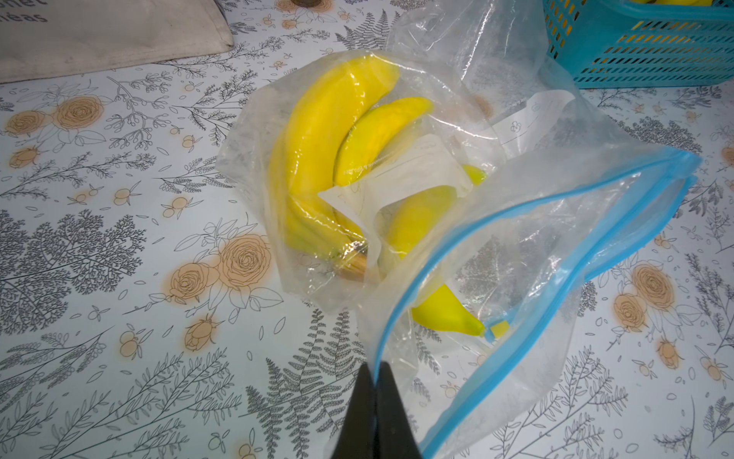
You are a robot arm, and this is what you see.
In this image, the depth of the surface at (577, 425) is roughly 188 mm.
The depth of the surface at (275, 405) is 177 mm.
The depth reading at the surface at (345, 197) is 169 mm.
